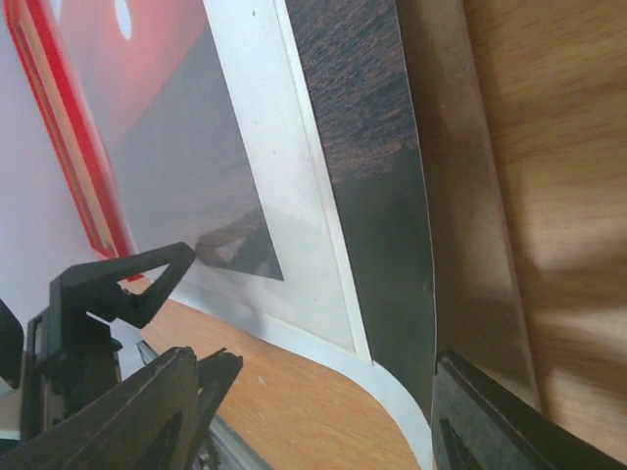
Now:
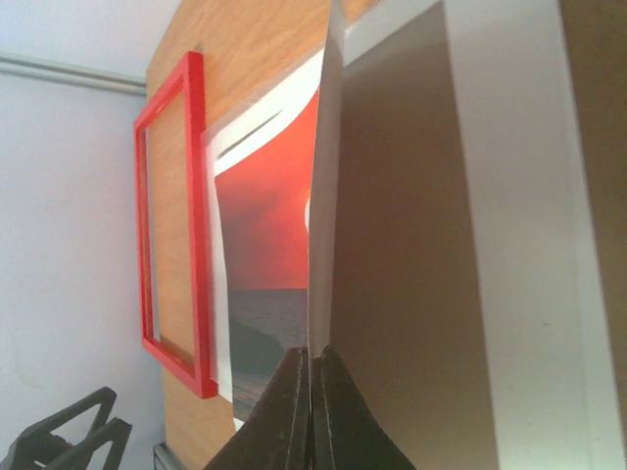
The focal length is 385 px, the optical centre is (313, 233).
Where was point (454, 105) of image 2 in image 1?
out of view
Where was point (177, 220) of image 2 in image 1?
hidden
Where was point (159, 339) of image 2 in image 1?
[105, 247]
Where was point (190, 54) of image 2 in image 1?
out of view
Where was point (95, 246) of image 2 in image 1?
[12, 168]
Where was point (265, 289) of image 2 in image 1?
[122, 146]
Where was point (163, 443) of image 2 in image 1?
[142, 340]
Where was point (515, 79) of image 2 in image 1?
out of view
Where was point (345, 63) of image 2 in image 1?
out of view
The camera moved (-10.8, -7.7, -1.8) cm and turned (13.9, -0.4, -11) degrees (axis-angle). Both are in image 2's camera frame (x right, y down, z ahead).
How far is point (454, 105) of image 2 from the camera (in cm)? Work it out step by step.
In image 1: out of view, so can't triangulate
Estimated depth ≈ 19.4 cm
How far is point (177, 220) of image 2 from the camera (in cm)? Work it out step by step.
In image 1: hidden, so can't triangulate
Estimated depth ≈ 58.8 cm
